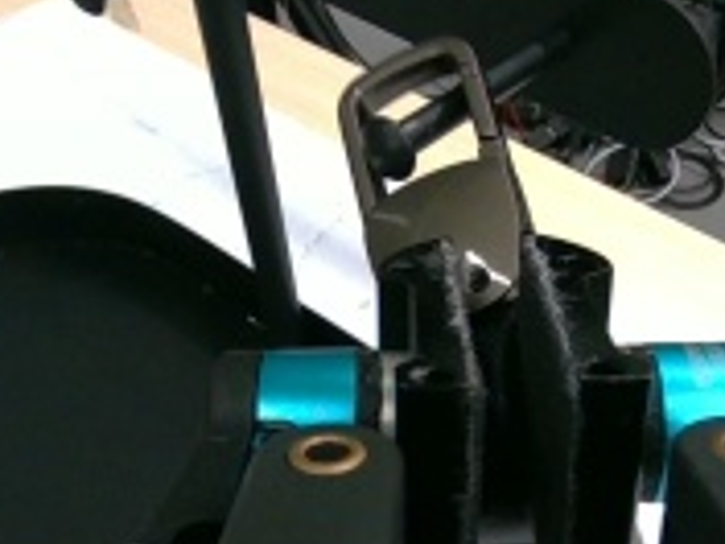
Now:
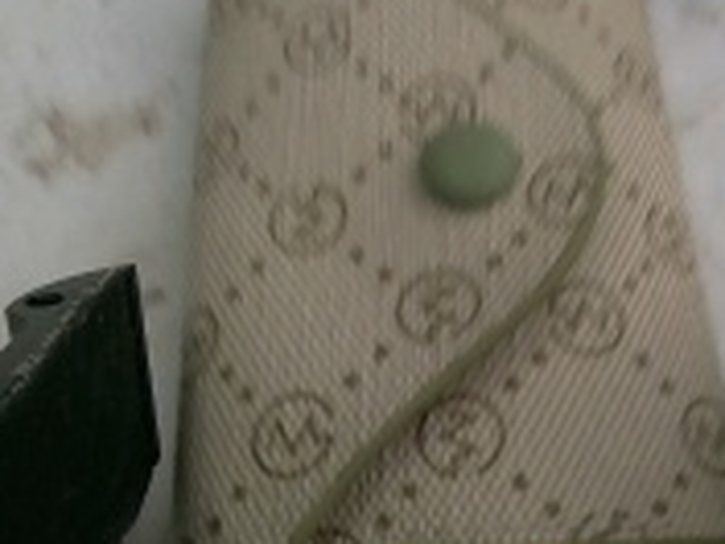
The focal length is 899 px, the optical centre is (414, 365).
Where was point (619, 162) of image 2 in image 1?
out of view
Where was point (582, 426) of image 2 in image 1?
out of view
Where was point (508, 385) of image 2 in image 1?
out of view
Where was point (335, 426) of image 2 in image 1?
out of view
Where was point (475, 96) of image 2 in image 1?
out of view
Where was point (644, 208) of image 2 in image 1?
out of view
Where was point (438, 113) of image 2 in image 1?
out of view
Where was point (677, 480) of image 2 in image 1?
out of view
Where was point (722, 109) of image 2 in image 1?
out of view
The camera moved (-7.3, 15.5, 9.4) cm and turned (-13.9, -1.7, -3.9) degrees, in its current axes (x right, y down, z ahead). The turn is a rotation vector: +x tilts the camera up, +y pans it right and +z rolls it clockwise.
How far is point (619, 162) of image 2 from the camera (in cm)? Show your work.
In image 1: out of view, so can't triangulate
Estimated depth ≈ 10.4 cm
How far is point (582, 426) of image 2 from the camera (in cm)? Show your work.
In image 1: out of view, so can't triangulate
Estimated depth ≈ 8.8 cm
